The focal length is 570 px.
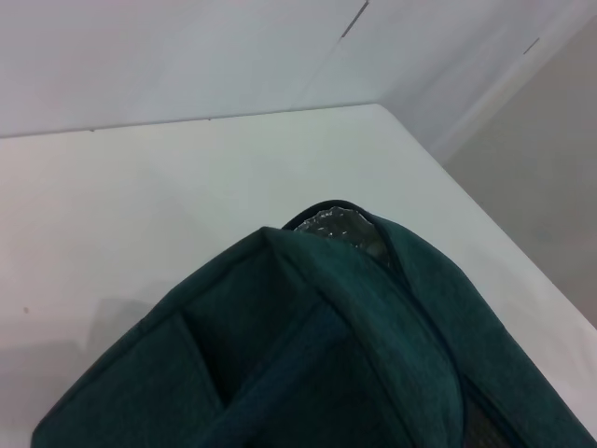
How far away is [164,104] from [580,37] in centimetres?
120.7

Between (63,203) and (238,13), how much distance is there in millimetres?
193

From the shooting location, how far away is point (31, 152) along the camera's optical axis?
1.300 ft

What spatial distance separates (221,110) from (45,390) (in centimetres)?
32.3

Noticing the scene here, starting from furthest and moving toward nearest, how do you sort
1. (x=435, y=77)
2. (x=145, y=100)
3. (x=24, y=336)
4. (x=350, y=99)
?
1. (x=435, y=77)
2. (x=350, y=99)
3. (x=145, y=100)
4. (x=24, y=336)

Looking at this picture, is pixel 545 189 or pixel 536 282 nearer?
pixel 536 282

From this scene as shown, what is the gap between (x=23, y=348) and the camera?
307 mm

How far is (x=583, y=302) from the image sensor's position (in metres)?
1.53

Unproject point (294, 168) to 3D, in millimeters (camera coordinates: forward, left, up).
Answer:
(586, -2, 60)

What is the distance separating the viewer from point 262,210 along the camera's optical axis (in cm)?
50.8

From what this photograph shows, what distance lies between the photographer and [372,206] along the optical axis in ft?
2.07

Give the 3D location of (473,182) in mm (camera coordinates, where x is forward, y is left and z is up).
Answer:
(1561, -494, 120)

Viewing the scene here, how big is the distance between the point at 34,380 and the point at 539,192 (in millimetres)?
1425

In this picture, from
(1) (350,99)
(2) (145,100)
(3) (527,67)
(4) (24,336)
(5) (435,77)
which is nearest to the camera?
(4) (24,336)

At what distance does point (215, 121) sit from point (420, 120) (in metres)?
0.60

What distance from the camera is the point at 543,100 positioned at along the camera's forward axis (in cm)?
141.6

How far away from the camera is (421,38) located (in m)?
0.72

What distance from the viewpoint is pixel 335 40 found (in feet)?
1.89

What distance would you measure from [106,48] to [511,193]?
134.0cm

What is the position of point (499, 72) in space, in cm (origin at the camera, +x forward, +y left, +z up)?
(113.2, -40.8, 30.5)

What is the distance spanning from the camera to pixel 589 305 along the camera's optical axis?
1522 millimetres

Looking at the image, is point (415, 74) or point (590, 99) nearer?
point (415, 74)

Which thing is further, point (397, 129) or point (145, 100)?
point (397, 129)
